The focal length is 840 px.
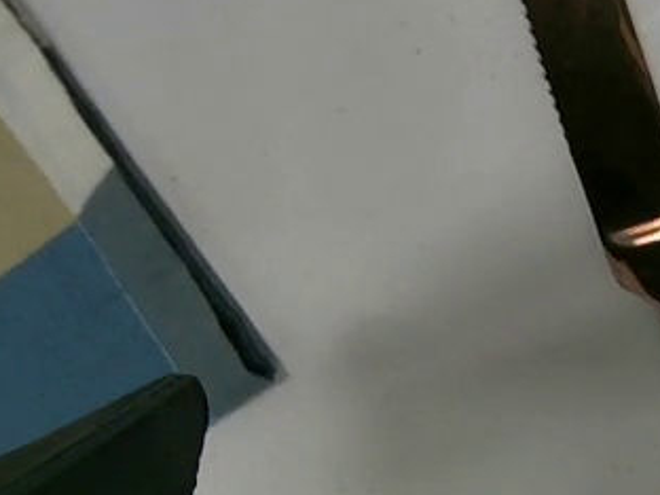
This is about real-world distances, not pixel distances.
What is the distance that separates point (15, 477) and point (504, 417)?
120mm

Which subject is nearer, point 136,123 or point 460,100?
point 460,100

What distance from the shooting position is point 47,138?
0.688 ft

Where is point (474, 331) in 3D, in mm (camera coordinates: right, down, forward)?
(33, 19, 188)

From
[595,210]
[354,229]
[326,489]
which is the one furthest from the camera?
[326,489]

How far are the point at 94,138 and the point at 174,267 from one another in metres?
0.035

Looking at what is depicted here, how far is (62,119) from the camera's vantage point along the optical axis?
0.206 metres

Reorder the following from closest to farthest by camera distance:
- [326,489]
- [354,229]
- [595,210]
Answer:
1. [595,210]
2. [354,229]
3. [326,489]

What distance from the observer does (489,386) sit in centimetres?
19.1

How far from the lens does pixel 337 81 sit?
0.593ft

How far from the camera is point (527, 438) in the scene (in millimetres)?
192

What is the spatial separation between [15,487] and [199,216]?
11.2 centimetres

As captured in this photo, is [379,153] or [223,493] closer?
[379,153]

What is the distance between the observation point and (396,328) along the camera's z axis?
0.641 feet

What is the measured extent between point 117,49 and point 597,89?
0.107 m

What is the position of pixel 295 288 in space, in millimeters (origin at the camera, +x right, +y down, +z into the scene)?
(-8, 10, 202)

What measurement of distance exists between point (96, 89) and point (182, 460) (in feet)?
0.320

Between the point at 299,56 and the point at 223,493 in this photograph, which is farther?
the point at 223,493

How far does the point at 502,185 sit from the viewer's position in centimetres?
17.4

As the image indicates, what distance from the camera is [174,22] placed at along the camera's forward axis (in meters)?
0.191

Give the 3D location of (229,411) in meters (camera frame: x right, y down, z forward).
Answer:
(-0.025, 0.042, 0.220)

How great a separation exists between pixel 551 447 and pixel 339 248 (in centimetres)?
6.8

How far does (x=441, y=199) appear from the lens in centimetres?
18.0
